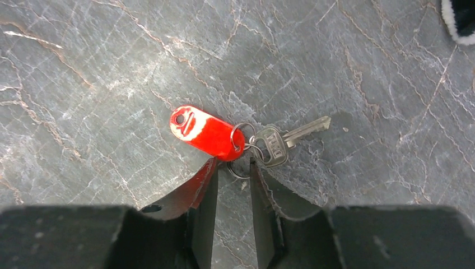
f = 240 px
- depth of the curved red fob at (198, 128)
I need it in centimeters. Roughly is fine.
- roughly 15 cm
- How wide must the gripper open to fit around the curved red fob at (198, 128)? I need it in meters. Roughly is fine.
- roughly 0.02 m
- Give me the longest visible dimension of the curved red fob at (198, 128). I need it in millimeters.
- roughly 50 mm
